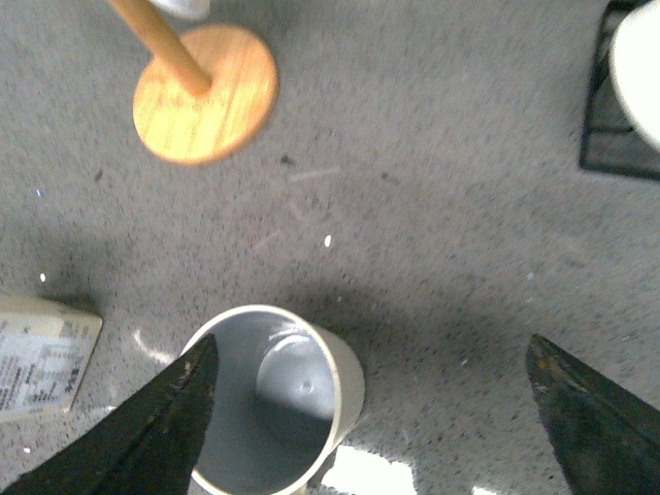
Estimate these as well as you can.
> How far do I shift left or right to line up with the cup at [273, 396]? [cm]
It comes to 4.5 cm to the left.
> To get the cup at [273, 396] straight ahead of the gripper, up or down in its camera view?
Shift down.
> The cup at [273, 396]: how far in front of the fingers, along the direction the hand points? [cm]
10.6 cm along the approach axis.
